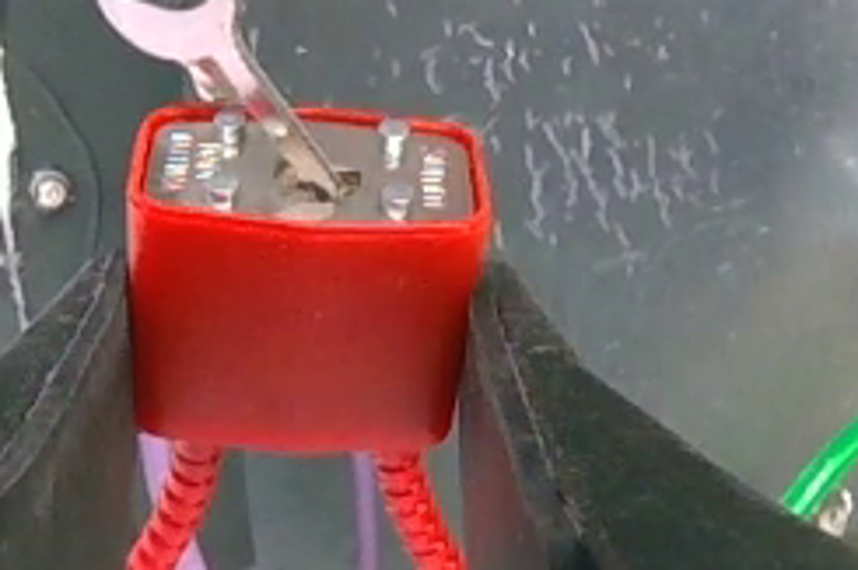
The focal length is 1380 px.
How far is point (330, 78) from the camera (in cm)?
45.2
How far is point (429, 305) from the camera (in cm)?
12.7
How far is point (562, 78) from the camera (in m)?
0.509
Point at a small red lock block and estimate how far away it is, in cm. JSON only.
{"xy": [281, 333], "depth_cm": 12.8}
